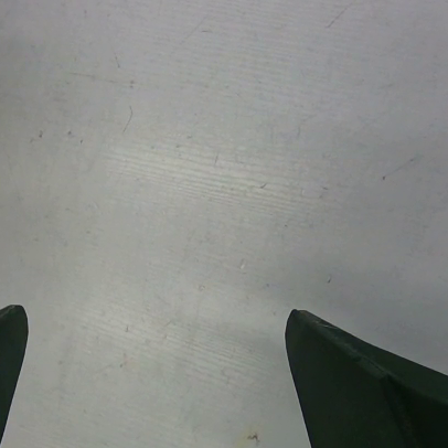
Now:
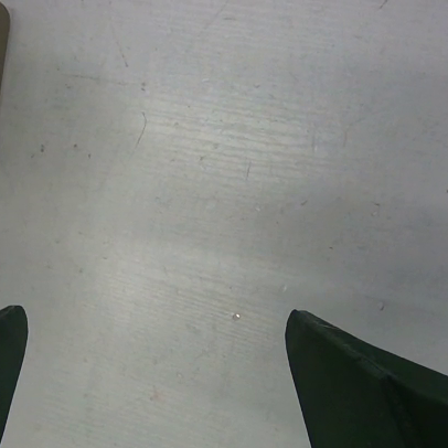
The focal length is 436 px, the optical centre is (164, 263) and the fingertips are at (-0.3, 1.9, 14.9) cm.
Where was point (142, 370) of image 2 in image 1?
[115, 338]
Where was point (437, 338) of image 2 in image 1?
[377, 309]
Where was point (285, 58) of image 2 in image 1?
[250, 65]
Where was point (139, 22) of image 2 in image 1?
[131, 31]
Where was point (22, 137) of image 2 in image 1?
[24, 124]
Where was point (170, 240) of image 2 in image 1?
[146, 216]
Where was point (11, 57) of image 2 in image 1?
[20, 57]
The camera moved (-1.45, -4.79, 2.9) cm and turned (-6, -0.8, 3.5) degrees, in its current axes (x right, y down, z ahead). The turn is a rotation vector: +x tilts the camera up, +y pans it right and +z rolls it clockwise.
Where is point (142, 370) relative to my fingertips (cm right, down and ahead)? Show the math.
In image 1: (115, 338)
Lens distortion: small
Corrected for the turn = (115, 338) rotated by (6, 0.8, -3.5) degrees = (125, 294)
Disparity in y = 294 − 370 = -76 px
Pixels from centre = 294 − 263 = 31 px
Depth = (focal length × move down − pixels from centre × move ahead) / disparity = (436 × (-4.79) − 31 × 2.9) / (-76) = (-2088.44 − 89.9) / (-76) = -2178.34 / (-76) = 28.7 cm
Right of the camera = (x − centre x) × depth / focal length = (142 − 164) × 28.7 / 436 = -1.4 cm
Down from the camera = (y − centre y) × depth / focal length = (370 − 263) × 28.7 / 436 = 7.0 cm
Offset = (right, down, depth) − fingertips = (-1.4, 7.0, 28.7) − (-0.3, 1.9, 14.9) = (-1.1, 5.1, 13.8) cm
Is that point where the fingertips would close? no
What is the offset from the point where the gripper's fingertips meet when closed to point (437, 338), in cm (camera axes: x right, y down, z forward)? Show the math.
In image 1: (377, 309)
Lens distortion: small
Corrected for the turn = (377, 309) rotated by (6, 0.8, -3.5) degrees = (385, 250)
Disparity in y = 250 − 338 = -88 px
Pixels from centre = 250 − 263 = -13 px
Depth = (focal length × move down − pixels from centre × move ahead) / disparity = (436 × (-4.79) − (-13) × 2.9) / (-88) = (-2088.44 − (-37.7)) / (-88) = -2050.74 / (-88) = 23.3 cm
Right of the camera ≈ 14.8 cm
Down from the camera ≈ 4.1 cm
Offset = (right, down, depth) − fingertips = (14.8, 4.1, 23.3) − (-0.3, 1.9, 14.9) = (15.1, 2.2, 8.4) cm
Is that point where the fingertips would close? no
